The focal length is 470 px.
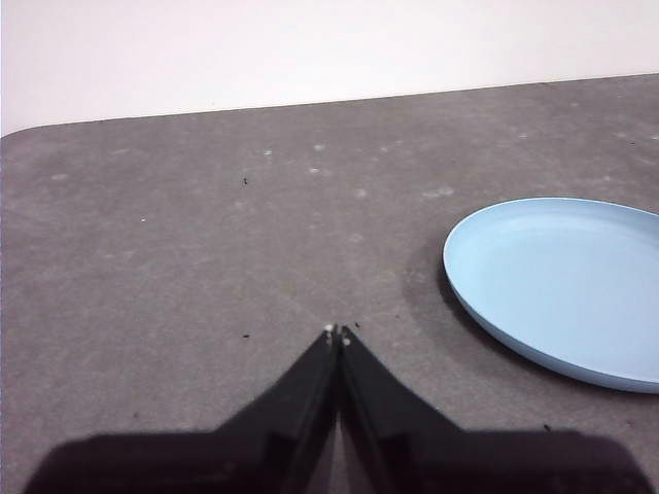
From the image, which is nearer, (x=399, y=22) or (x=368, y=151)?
(x=368, y=151)

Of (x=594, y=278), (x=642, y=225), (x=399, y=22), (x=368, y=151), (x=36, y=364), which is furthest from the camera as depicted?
(x=399, y=22)

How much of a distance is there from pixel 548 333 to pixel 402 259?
121mm

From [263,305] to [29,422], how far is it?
0.148m

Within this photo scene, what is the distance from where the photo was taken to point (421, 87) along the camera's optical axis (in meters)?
0.776

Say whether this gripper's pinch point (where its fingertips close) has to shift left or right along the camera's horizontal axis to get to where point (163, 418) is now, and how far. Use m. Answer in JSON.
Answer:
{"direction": "left", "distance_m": 0.094}

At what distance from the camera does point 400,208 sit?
17.57 inches

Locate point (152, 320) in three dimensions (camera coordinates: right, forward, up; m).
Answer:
(-0.126, 0.319, -0.050)

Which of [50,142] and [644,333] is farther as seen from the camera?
[50,142]

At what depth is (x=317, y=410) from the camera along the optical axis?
0.091 metres

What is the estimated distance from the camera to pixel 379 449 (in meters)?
0.072

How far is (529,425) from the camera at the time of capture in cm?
24.4

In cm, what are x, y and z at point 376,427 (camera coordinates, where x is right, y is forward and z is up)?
(0.7, 8.0, -3.1)

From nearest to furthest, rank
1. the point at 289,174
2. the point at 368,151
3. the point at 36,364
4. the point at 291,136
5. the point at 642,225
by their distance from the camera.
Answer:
1. the point at 36,364
2. the point at 642,225
3. the point at 289,174
4. the point at 368,151
5. the point at 291,136

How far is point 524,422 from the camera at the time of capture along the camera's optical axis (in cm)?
24.5

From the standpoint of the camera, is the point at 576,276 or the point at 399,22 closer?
the point at 576,276

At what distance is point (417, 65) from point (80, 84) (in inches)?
20.06

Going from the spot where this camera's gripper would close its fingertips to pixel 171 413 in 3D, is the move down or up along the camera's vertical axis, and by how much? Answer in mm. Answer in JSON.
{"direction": "down", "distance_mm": 63}

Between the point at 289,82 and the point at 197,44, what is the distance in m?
0.143

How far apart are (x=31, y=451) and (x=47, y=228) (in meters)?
0.252

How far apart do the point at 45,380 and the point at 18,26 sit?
57.6 centimetres

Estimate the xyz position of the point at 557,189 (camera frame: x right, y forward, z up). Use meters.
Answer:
(0.221, 0.471, 0.058)

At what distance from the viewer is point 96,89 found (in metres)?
0.687

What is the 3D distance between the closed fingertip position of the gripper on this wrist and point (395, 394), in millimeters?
43

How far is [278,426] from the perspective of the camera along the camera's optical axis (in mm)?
80

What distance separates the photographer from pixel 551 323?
0.301 metres

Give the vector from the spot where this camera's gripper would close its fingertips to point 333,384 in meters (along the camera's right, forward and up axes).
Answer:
(-0.001, -0.023, -0.005)
